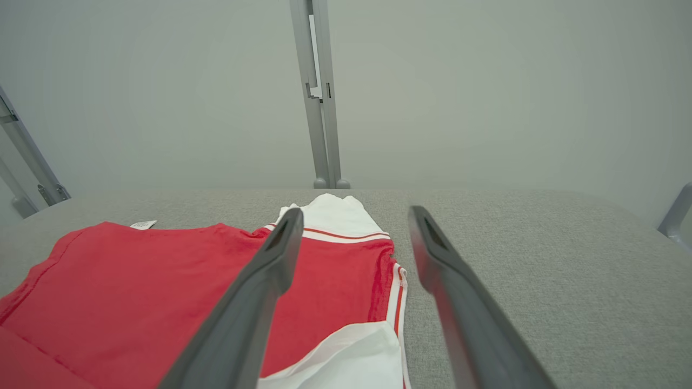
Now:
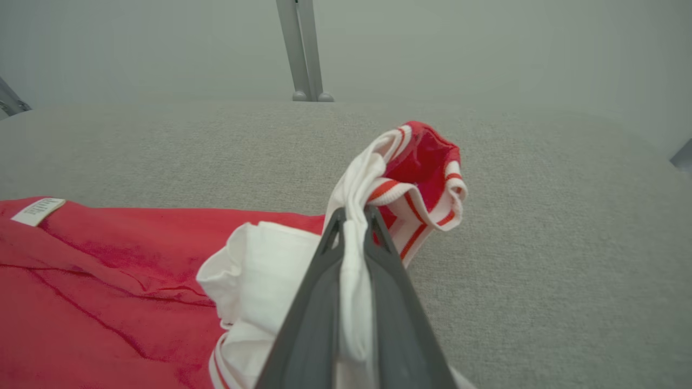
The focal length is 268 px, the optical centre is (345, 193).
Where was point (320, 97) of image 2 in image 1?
[338, 183]
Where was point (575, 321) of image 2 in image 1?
[605, 366]
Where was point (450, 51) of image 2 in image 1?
[448, 145]
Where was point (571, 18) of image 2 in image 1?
[544, 117]
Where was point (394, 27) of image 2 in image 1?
[402, 128]
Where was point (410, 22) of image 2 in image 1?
[414, 124]
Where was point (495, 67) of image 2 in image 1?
[488, 156]
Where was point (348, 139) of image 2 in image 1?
[383, 220]
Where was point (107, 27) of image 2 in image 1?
[158, 127]
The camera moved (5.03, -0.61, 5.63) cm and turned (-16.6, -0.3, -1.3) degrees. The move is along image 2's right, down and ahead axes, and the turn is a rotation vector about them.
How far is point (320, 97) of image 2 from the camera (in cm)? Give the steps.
Match in image 1: (338, 183)
Lens distortion: small
With the camera's turn undone = (338, 183) rotated by (16.6, 0.3, 1.3) degrees = (340, 102)
Parallax in x = 340 - 320 = 20 px
Pixels from centre = 340 - 345 = -5 px
Depth = (focal length · move right - pixels from centre · move ahead) / parallax = (268 · 5.03 - (-5) · 5.63) / 20 = (1348.04 - (-28.15)) / 20 = 1376.19 / 20 = 68.8 cm
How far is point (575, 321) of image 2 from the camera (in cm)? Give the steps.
Match in image 1: (605, 366)
Lens distortion: too large to triangulate
Estimated depth ≈ 16.6 cm
